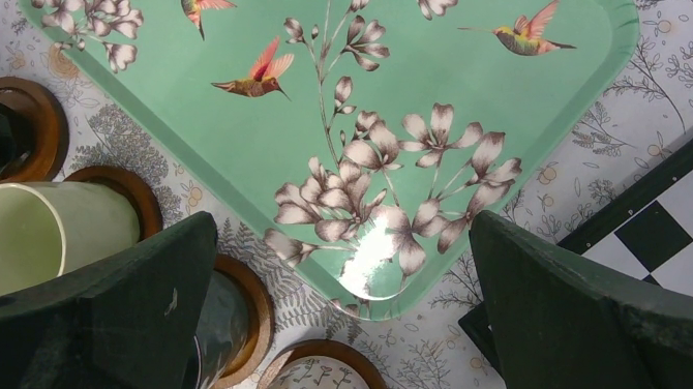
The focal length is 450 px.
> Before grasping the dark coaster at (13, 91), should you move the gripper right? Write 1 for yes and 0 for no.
0
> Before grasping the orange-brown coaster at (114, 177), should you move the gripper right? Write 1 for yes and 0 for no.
0
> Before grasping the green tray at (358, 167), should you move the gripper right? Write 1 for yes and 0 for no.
1
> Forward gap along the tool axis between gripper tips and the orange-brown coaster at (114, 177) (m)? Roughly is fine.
0.16 m.
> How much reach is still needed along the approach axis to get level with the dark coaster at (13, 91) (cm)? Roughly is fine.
23 cm.
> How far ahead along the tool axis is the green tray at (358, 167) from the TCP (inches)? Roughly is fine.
6 in.
